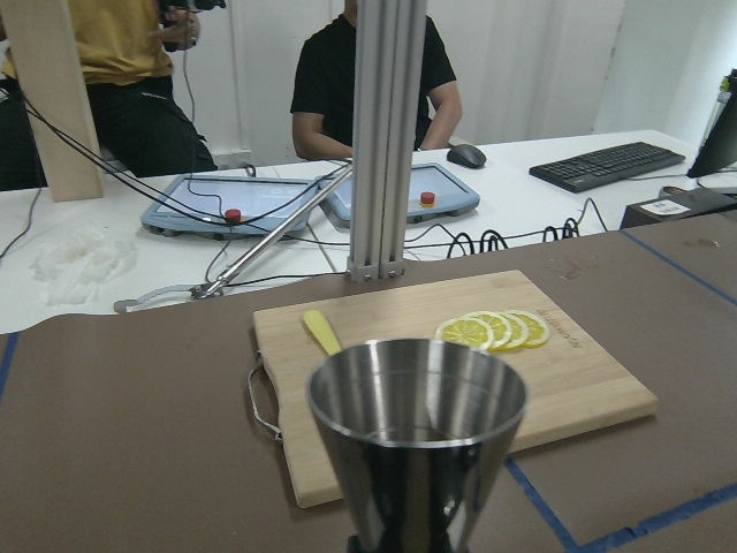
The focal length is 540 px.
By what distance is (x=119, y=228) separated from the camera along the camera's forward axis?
0.979m

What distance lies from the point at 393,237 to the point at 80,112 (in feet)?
2.431

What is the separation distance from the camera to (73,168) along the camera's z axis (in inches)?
41.10

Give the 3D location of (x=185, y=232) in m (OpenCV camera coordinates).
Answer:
(-0.327, -0.084, 0.956)

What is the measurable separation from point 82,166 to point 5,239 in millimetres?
203

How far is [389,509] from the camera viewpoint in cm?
11.1

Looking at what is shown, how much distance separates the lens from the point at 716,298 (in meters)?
0.656

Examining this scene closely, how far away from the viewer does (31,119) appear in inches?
38.61

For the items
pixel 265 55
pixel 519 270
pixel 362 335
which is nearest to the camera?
pixel 362 335

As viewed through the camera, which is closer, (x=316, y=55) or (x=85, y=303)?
(x=85, y=303)

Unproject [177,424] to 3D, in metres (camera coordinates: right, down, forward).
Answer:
(-0.164, 0.125, 0.459)

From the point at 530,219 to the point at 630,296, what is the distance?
438 millimetres

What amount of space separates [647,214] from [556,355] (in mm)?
554

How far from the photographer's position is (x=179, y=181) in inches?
43.20

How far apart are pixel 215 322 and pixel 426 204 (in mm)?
562

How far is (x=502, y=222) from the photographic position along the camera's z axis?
1048 mm

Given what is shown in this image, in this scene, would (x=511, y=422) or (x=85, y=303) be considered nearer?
(x=511, y=422)

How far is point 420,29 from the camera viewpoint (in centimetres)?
52.0

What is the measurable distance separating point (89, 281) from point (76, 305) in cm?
5.6

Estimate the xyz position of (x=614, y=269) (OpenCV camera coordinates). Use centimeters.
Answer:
(32.4, -1.4, 70.8)

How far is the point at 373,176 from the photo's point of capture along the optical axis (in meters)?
0.581

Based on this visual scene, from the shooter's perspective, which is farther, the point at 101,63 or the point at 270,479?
the point at 101,63

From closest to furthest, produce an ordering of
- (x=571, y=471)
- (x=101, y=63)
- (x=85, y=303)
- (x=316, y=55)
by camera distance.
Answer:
1. (x=571, y=471)
2. (x=85, y=303)
3. (x=101, y=63)
4. (x=316, y=55)
